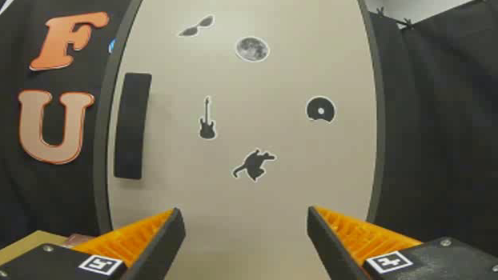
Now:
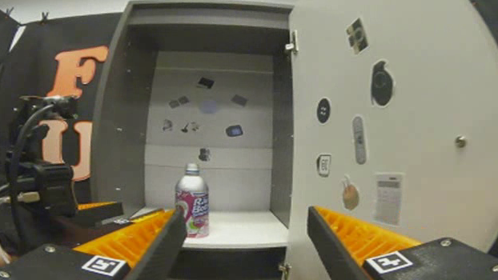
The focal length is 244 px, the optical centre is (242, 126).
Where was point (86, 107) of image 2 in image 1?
[80, 78]
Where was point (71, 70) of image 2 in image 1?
[63, 36]
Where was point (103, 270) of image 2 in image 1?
on the gripper
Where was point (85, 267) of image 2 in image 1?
on the gripper
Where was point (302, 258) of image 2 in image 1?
hidden
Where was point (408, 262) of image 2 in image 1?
on the gripper
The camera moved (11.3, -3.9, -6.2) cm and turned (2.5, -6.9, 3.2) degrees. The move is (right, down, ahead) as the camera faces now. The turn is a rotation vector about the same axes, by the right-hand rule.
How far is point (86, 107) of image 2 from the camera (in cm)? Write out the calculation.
Match in image 1: (80, 78)
Lens distortion: too large to triangulate
Depth by eye ~ 76.3 cm
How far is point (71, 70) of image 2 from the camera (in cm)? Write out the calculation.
Match in image 1: (63, 36)
Lens distortion: too large to triangulate
Depth by eye ~ 75.2 cm
